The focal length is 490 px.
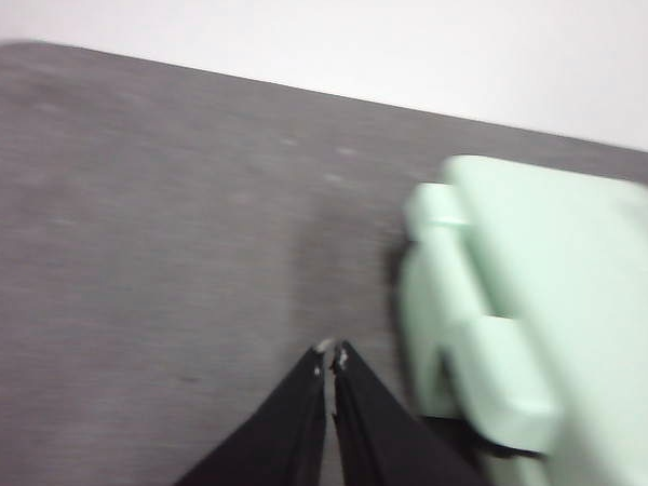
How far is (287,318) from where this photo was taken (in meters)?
0.300

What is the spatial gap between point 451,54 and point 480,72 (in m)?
0.050

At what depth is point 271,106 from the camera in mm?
603

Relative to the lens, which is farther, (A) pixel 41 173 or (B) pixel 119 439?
(A) pixel 41 173

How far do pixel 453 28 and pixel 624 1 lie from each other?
21.9 cm

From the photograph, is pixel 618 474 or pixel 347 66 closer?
pixel 618 474

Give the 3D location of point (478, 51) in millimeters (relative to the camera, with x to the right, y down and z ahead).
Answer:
(208, -258, 659)

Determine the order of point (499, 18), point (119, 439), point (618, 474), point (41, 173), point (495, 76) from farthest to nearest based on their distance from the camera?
point (495, 76) > point (499, 18) > point (41, 173) > point (119, 439) > point (618, 474)

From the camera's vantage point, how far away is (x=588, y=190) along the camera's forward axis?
1.075ft

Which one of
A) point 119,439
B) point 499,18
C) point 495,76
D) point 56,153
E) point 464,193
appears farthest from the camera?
point 495,76

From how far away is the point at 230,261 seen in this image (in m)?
0.335

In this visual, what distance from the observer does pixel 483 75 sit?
26.71 inches

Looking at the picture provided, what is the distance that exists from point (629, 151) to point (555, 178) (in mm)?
503

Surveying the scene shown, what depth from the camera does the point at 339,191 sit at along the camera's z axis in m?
0.449

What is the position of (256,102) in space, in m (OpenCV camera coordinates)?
(-0.083, -0.173, 0.604)

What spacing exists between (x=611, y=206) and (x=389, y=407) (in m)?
0.285

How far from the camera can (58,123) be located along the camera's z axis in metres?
0.453

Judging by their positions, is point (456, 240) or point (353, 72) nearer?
point (456, 240)

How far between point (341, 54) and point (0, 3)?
429 millimetres

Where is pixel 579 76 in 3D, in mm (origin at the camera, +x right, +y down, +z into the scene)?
(356, -233, 682)

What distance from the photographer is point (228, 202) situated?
39.8 centimetres

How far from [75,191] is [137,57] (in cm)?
35.6

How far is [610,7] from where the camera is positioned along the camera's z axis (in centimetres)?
62.5
